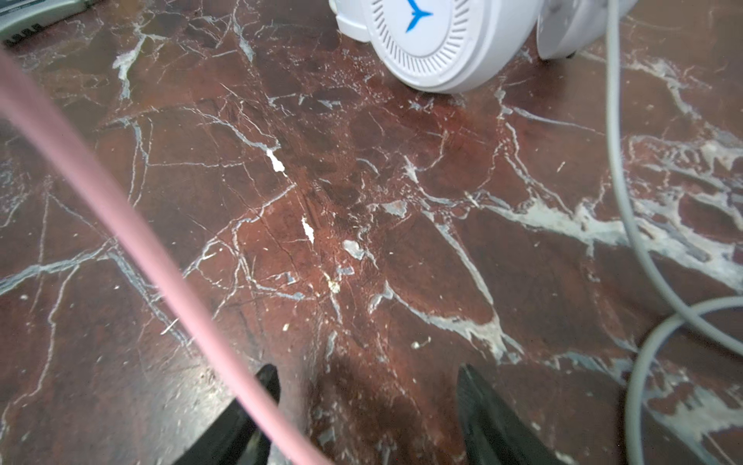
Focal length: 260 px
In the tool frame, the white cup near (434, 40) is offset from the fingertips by 4cm right, 11cm up and 10cm forward.
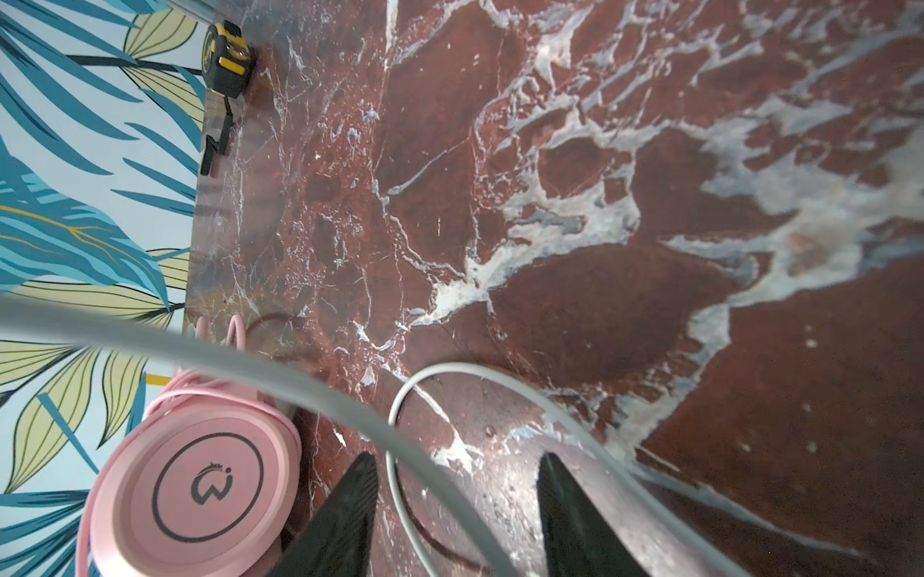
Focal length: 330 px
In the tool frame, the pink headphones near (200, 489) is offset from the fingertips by 14cm left, 10cm down and 6cm forward.
